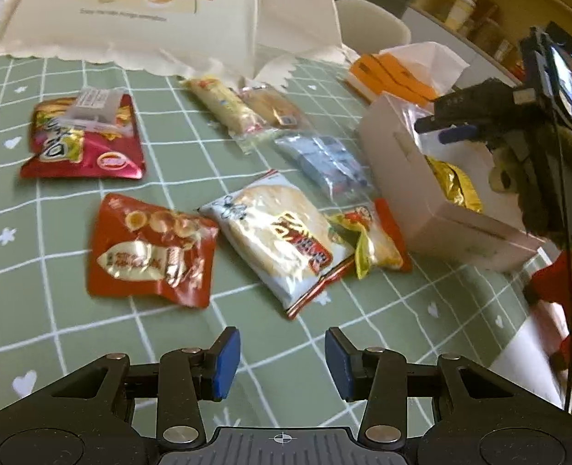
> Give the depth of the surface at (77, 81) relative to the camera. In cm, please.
Somewhere near 29.1 cm.
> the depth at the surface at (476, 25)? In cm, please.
It's roughly 116.1 cm from the lens.
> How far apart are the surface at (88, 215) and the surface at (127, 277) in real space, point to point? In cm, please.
6.2 cm or so.
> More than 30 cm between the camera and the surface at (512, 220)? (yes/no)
yes
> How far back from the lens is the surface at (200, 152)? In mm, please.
Depth: 287 mm.
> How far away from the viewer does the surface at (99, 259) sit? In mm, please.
It's about 177 mm away.
